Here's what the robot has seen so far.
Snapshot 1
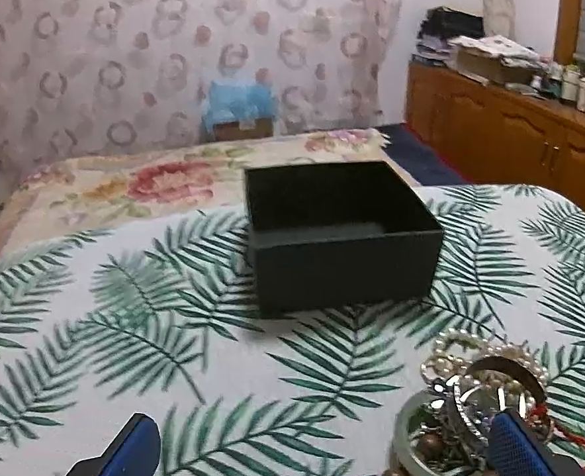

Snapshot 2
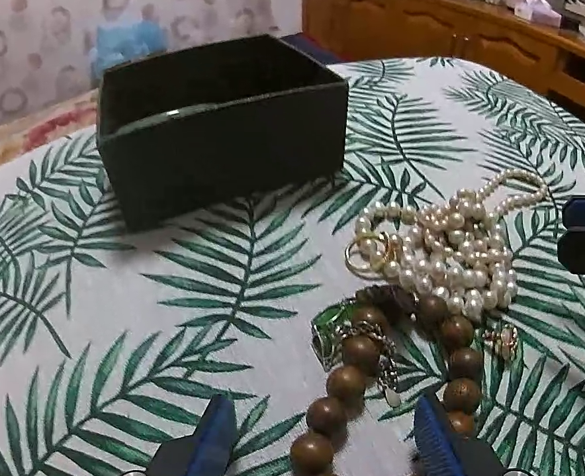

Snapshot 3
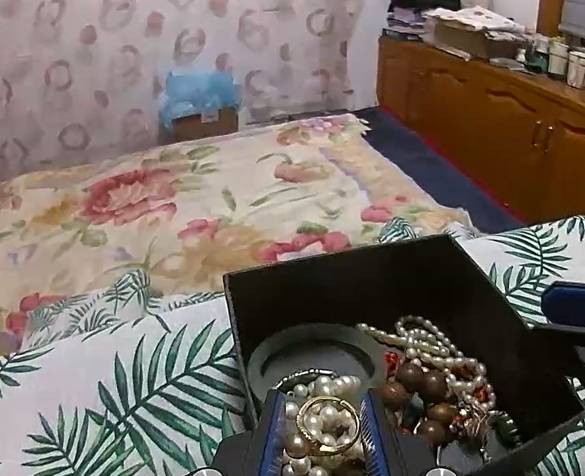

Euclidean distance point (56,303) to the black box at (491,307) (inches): 29
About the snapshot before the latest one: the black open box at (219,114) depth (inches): 7
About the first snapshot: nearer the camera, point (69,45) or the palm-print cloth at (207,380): palm-print cloth at (207,380)
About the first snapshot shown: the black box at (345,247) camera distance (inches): 10
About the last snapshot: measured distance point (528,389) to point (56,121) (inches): 80
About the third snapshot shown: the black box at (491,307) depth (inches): 7
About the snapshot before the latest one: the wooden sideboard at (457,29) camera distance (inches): 51
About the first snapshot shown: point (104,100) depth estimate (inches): 73
